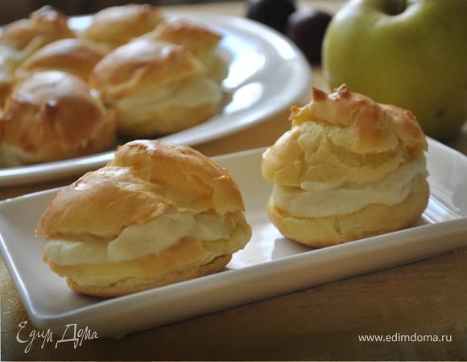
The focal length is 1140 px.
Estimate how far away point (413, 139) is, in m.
0.382
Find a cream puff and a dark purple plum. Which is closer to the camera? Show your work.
Cream puff: pixel (144, 222), depth ≈ 34.2 cm
Dark purple plum: pixel (308, 31), depth ≈ 67.5 cm
Depths: 34.2 < 67.5
Answer: cream puff
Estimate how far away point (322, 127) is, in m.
0.381
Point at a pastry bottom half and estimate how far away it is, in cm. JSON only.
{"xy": [151, 267], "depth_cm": 34.2}
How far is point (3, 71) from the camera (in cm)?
60.0
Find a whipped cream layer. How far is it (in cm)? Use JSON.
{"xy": [143, 238], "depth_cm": 34.2}
